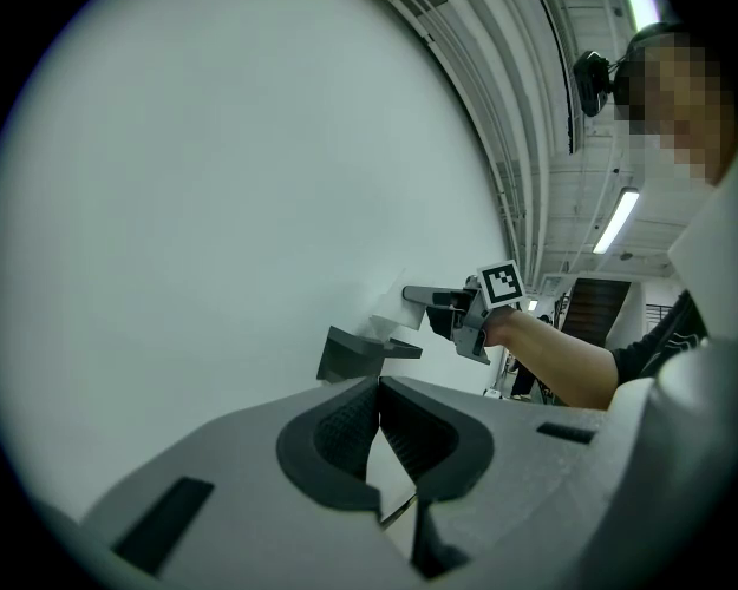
Query: Is point x=450, y=198 nearer the camera than point x=370, y=194 is? Answer yes or no.
Result: No
Query: Who's farther from the camera here, point x=533, y=261 or point x=510, y=347? Tell me briefly.
Result: I think point x=533, y=261.
Query: what is distance of point x=288, y=342 to the camera
Tell me briefly.
Result: I'd say 24.7 cm.
Query: Find the distance between point x=443, y=310 and the camera. Tell me briefly.
Result: Depth: 32.2 cm.
Query: camera to point x=528, y=329 distance pls
Tell me briefly.
Result: Roughly 21.4 cm.
Query: How far is it from point x=528, y=329 over to point x=370, y=194? Tell me briefly.
Result: ~37.0 cm
